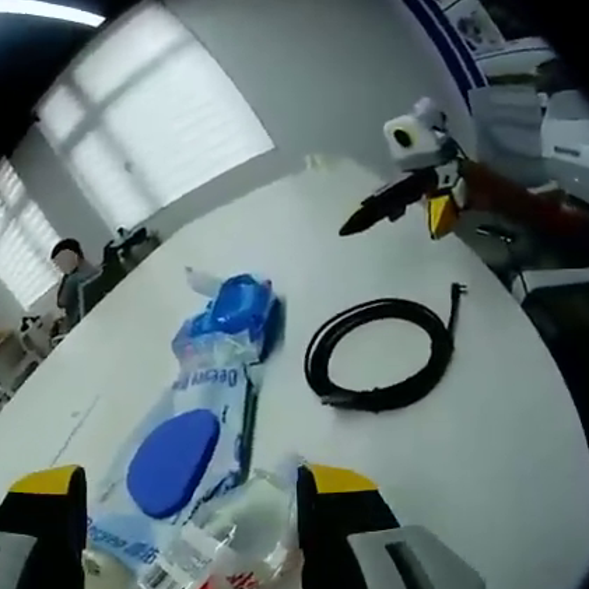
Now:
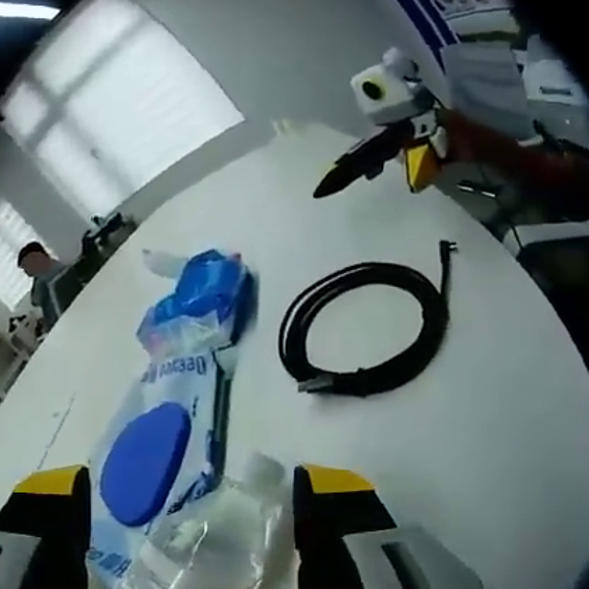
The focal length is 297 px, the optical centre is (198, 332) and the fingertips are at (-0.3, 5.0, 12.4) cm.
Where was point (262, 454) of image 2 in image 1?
[295, 453]
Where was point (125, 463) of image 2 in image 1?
[153, 461]
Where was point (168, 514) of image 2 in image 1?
[199, 504]
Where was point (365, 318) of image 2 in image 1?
[381, 346]
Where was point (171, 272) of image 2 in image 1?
[208, 291]
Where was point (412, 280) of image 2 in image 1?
[424, 317]
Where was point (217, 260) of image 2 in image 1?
[250, 284]
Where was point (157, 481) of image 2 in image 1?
[186, 478]
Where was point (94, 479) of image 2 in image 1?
[119, 475]
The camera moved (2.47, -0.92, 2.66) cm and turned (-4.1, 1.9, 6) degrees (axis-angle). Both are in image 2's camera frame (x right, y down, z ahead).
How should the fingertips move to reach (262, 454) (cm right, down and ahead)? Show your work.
Match in image 1: (295, 453)
Lens distortion: too large to triangulate
Estimated depth ≈ 18.4 cm
Right of the camera ≈ 4.3 cm
Down from the camera ≈ 8.2 cm
From the fingertips = (right, down, depth) - fingertips = (4.3, 8.2, 18.4) - (-0.3, 5.0, 12.4) = (4.6, 3.2, 6.0) cm
Would closing now pinch that exact spot? no
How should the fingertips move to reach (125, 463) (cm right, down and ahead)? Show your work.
Match in image 1: (153, 461)
Lens distortion: too large to triangulate
Estimated depth ≈ 22.9 cm
Right of the camera ≈ -6.2 cm
Down from the camera ≈ 11.1 cm
From the fingertips = (right, down, depth) - fingertips = (-6.2, 11.1, 22.9) - (-0.3, 5.0, 12.4) = (-5.9, 6.1, 10.5) cm
Would closing now pinch that exact spot? no
